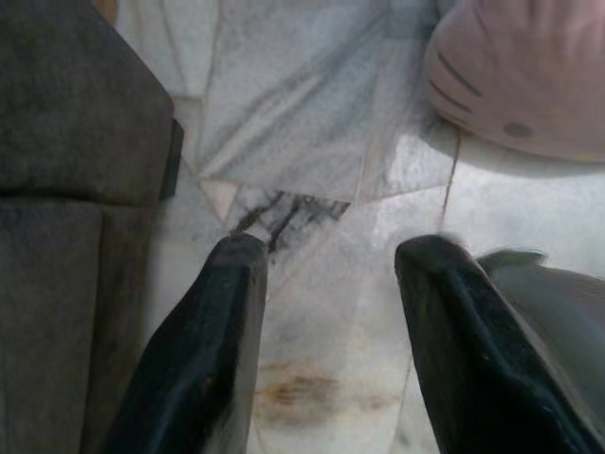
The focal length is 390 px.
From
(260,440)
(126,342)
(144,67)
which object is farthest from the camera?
(260,440)

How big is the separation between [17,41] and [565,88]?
1.659 ft

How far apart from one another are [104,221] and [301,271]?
0.31 m

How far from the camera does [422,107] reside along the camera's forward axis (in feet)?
2.02

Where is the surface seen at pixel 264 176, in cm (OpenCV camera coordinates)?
(-6.4, -8.6, 66.0)

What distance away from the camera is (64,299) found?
0.40 meters

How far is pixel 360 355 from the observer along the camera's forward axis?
64.3 centimetres

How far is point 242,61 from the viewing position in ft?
2.16

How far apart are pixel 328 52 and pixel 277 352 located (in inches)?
20.22

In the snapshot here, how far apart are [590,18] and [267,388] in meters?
0.65

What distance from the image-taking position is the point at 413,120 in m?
0.62

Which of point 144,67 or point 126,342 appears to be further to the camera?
point 126,342

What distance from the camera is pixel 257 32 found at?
2.139 ft

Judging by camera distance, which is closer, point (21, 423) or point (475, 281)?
point (475, 281)

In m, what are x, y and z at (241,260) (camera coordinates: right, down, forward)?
(-0.012, 0.007, 0.080)

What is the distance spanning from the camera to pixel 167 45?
677 millimetres

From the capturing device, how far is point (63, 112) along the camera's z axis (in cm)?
37.7

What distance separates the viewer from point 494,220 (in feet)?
1.98

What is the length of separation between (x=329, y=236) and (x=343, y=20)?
35.5 centimetres

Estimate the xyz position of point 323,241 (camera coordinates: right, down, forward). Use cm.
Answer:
(3.7, 2.4, 64.7)

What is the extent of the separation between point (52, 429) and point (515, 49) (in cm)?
61.4

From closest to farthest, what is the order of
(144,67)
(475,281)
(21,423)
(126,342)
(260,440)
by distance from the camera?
(475,281), (21,423), (144,67), (126,342), (260,440)

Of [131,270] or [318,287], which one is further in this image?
[318,287]
